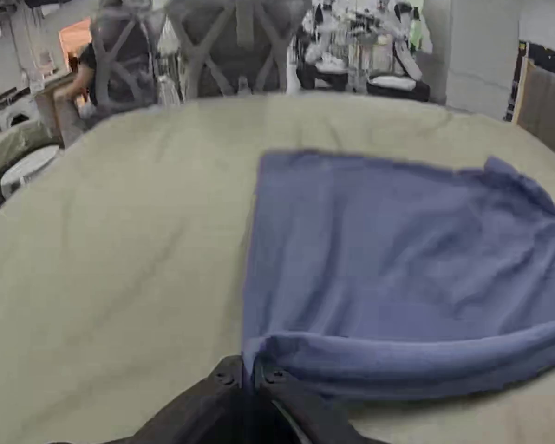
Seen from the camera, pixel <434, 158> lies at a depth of 51.5cm.
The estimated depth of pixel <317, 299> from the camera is 23.9cm.
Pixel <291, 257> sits 27.9cm from the camera.
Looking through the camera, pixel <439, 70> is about 255.7cm away.
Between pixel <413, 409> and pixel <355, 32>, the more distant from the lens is pixel <355, 32>.
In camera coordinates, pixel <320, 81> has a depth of 329.2cm.
